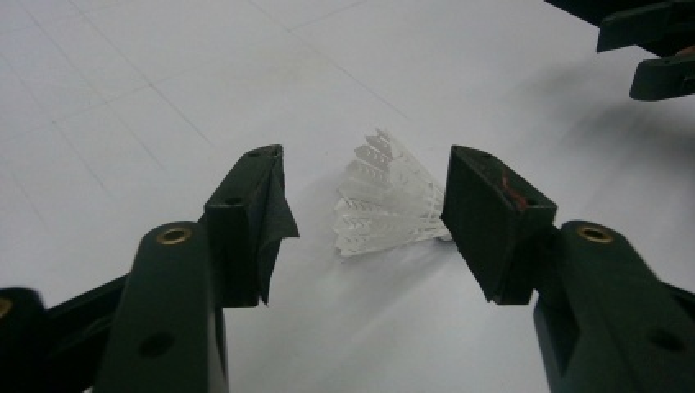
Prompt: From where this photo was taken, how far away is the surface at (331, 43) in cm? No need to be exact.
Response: about 29 centimeters

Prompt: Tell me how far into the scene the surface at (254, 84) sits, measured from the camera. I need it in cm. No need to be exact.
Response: about 25 centimeters

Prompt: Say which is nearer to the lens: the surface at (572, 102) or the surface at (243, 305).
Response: the surface at (243, 305)

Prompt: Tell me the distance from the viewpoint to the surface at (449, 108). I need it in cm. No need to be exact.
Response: about 27 centimeters

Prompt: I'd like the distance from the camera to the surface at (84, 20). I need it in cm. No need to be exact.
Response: about 27 centimeters

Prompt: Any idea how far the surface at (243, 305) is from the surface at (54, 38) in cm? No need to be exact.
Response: about 28 centimeters

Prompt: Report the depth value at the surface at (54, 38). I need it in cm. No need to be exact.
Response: about 25 centimeters

